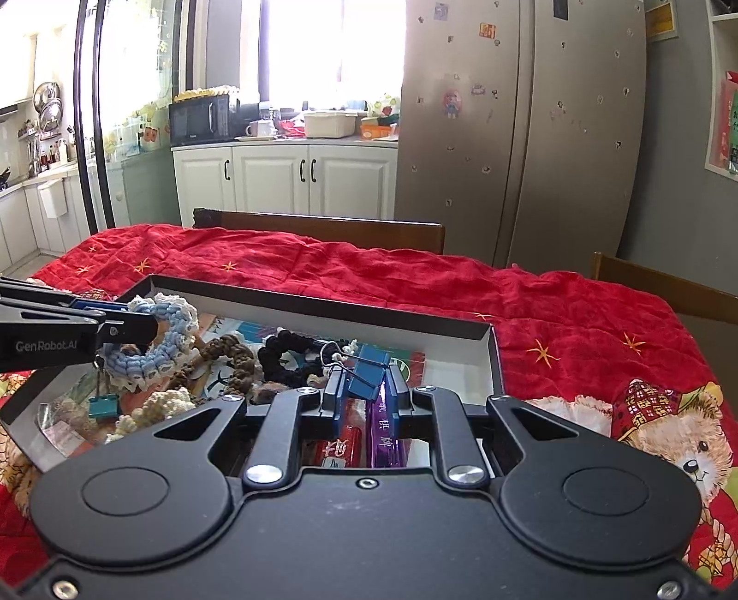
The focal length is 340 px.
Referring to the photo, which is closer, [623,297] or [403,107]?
[623,297]

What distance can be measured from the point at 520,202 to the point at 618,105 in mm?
565

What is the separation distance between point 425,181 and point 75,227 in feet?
8.473

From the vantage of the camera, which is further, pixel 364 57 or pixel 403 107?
pixel 364 57

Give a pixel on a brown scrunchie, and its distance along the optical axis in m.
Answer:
[229, 351], 0.233 m

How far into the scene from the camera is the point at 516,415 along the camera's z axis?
78 millimetres

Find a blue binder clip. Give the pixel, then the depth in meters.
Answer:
(369, 372), 0.130 meters

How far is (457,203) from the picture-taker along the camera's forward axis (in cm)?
117.7

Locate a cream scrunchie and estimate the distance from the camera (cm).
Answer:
[157,406], 17.4 cm

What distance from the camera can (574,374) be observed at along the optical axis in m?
0.242

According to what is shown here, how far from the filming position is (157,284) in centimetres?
29.9

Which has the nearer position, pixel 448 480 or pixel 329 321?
pixel 448 480

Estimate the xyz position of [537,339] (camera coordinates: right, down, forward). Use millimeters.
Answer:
(156, 45, 286)

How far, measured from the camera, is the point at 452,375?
245 mm

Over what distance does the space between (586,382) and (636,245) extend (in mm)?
1205

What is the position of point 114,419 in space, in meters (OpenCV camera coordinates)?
(-0.179, 0.092, 0.183)

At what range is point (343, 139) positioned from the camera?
5.182 feet

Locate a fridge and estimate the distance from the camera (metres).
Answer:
[520, 129], 0.998 metres

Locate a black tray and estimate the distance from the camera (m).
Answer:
(323, 314), 0.270 m

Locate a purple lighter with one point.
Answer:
(384, 434)

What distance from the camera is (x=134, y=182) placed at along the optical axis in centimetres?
164.5

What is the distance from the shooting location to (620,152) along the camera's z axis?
924 millimetres

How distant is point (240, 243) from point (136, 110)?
1.895 m
